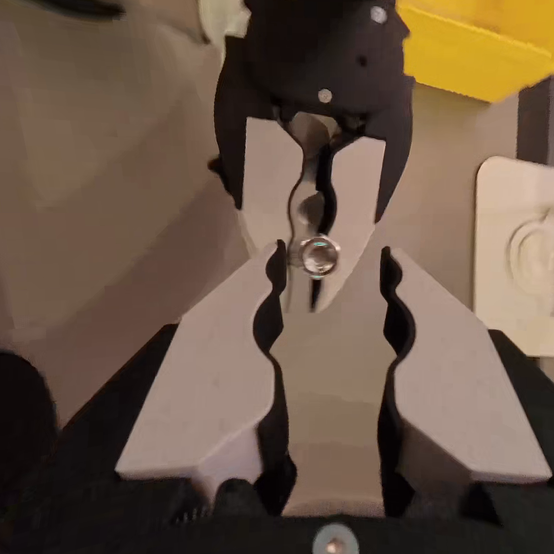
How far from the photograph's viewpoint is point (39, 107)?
1.161ft

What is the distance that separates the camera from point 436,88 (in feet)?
1.351

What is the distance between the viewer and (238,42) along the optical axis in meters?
0.170

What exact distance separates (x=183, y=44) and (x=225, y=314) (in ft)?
1.185

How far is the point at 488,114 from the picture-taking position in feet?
1.374

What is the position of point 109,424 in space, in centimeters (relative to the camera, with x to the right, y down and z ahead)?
(-2.9, 2.7, 7.5)

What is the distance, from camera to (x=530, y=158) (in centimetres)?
42.3

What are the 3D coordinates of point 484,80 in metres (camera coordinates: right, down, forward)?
(0.220, -0.205, 0.375)

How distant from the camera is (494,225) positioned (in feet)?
1.324

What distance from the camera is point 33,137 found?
0.351 meters

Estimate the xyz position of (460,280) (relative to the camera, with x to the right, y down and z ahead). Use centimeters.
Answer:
(20.5, 0.4, 39.6)

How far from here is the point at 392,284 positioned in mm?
116

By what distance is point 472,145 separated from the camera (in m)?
0.413
